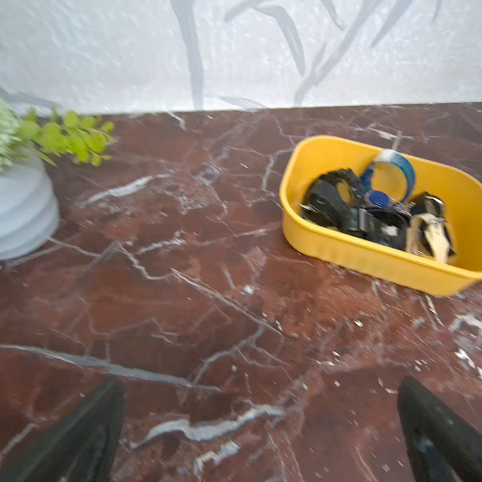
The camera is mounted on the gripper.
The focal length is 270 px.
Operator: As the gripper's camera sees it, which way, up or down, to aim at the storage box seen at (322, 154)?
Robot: Shift up, then it points at the storage box seen at (322, 154).
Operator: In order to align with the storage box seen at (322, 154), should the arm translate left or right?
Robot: I'd say right.
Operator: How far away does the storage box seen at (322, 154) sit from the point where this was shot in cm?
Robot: The depth is 38.5 cm.
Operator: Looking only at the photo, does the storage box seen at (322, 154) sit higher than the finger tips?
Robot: Yes.
